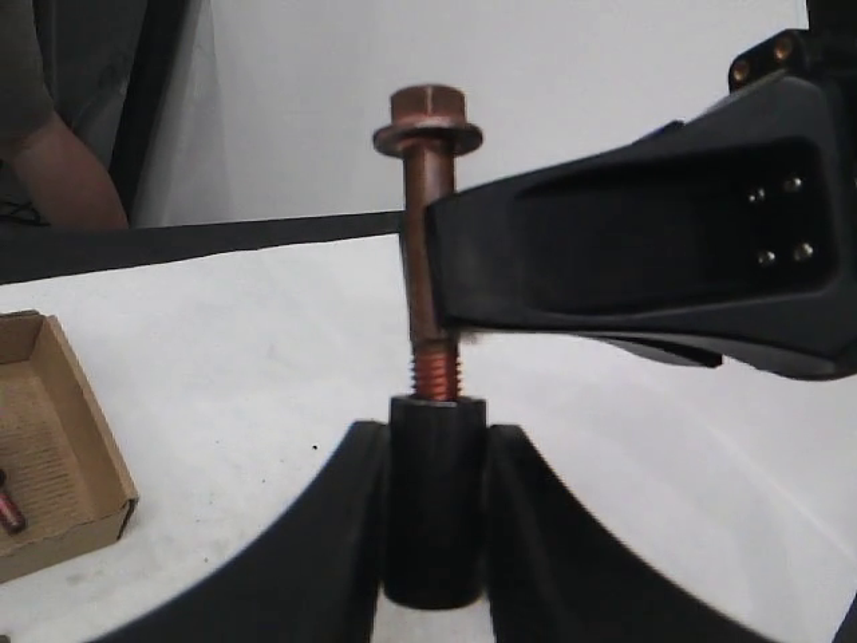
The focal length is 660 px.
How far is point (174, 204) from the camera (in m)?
1.550
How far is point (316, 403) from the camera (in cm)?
53.1
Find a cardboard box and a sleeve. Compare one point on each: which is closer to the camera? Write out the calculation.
Cardboard box: at (97, 436), depth: about 38.8 cm
Sleeve: at (434, 481), depth: about 10.9 cm
Comparison: 10.9 < 38.8
Closer to the camera: sleeve
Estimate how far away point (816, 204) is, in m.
0.114
